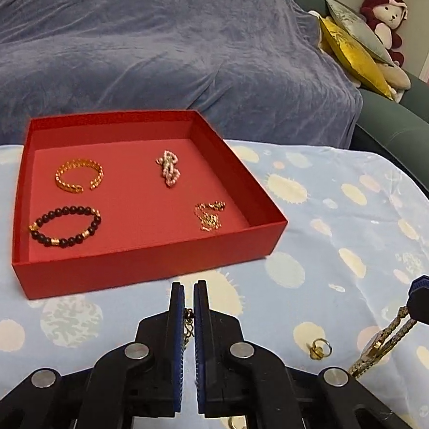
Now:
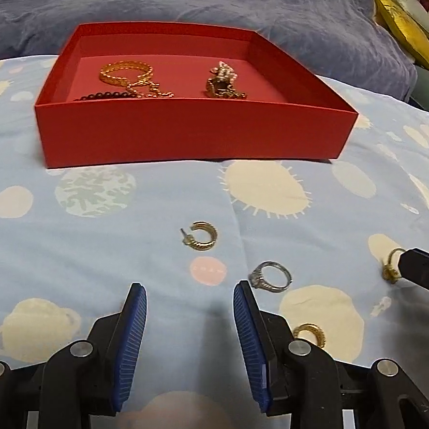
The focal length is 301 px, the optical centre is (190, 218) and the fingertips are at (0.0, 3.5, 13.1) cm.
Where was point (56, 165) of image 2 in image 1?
[35, 297]
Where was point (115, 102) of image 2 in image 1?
[76, 258]
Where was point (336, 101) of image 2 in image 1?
[269, 205]
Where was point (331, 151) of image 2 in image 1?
[264, 251]
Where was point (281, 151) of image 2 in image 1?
[219, 261]
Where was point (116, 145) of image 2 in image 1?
[81, 282]
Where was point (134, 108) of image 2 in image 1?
[92, 260]
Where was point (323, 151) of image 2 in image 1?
[257, 253]
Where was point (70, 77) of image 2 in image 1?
[28, 186]
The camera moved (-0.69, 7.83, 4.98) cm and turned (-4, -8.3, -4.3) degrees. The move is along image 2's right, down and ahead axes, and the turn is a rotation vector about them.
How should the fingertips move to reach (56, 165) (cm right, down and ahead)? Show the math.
In image 1: (35, 297)
Lens distortion: too large to triangulate
Estimated depth ≈ 19.0 cm
Right of the camera ≈ -9.2 cm
Down from the camera ≈ -3.6 cm
Offset = (right, down, depth) - fingertips = (-9.2, -3.6, 19.0) - (0.0, 3.5, 13.1) = (-9.2, -7.1, 5.9) cm
Would the fingertips close on that exact spot? no
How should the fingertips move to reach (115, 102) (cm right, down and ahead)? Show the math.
In image 1: (76, 258)
Lens distortion: too large to triangulate
Estimated depth ≈ 16.6 cm
Right of the camera ≈ -4.5 cm
Down from the camera ≈ -6.9 cm
Offset = (right, down, depth) - fingertips = (-4.5, -6.9, 16.6) - (0.0, 3.5, 13.1) = (-4.5, -10.4, 3.5) cm
Would the fingertips close on that exact spot? no
